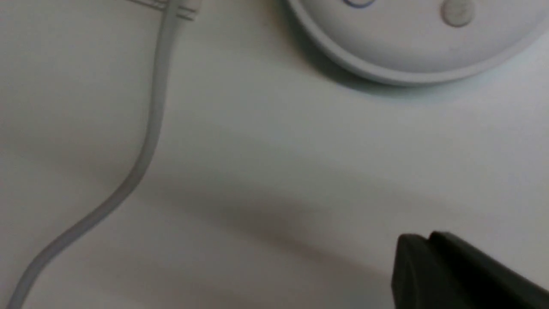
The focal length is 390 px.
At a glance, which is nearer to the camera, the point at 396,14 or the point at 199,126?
the point at 396,14

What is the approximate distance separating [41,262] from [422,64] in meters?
0.254

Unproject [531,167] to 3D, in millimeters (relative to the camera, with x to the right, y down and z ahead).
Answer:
(136, 4, 206)

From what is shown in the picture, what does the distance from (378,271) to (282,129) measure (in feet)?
0.327

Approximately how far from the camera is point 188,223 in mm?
242

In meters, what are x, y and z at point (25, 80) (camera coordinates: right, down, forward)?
(-0.155, -0.049, 0.243)

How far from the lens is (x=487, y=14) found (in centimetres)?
17.8

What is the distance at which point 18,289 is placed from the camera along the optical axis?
0.812 feet

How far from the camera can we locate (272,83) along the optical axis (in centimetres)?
22.3

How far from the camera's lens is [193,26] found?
0.743ft

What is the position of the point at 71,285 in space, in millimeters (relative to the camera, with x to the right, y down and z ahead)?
(-134, 83, 257)

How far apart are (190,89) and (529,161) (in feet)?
0.624

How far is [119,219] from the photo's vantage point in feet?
0.814

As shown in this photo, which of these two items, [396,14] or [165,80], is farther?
[165,80]

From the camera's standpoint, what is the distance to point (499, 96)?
0.206 meters

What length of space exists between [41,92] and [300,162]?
0.545 ft

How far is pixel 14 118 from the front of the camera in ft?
0.813

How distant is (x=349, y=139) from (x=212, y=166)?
82mm

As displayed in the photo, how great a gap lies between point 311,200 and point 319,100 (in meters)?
0.058

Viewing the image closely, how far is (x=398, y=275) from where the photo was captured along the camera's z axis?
0.383 feet
